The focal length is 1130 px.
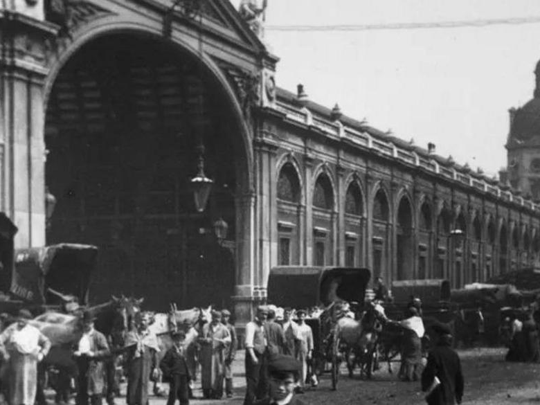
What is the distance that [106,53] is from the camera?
3252 cm

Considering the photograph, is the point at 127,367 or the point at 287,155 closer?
the point at 127,367

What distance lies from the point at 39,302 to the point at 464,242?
4352cm

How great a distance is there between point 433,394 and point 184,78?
24298 mm

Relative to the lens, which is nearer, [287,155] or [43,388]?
[43,388]

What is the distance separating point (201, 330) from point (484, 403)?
18.9 feet

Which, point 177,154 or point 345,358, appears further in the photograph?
point 177,154

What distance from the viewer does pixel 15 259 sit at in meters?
21.7

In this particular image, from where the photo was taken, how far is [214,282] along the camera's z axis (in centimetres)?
3680

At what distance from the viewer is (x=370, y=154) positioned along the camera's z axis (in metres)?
47.6

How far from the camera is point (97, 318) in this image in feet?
58.6

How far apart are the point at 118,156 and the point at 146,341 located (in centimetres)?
1982

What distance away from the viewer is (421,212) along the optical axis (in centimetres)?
5621

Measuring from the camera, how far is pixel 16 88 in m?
24.5

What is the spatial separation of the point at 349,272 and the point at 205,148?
9.87 m

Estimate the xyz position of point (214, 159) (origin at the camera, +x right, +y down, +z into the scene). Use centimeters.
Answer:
(-180, -139, 3652)

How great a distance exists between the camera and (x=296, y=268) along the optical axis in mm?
27836

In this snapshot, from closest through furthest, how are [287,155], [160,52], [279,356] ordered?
[279,356]
[160,52]
[287,155]

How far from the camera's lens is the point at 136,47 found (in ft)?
105

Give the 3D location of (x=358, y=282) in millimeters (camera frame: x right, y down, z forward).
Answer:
(2233, 2017, 28284)

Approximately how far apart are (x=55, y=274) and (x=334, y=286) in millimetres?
8627

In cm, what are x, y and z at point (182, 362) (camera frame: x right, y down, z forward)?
(-132, 241, 1704)

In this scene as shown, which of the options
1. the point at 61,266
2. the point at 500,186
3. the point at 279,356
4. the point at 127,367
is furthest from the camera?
the point at 500,186
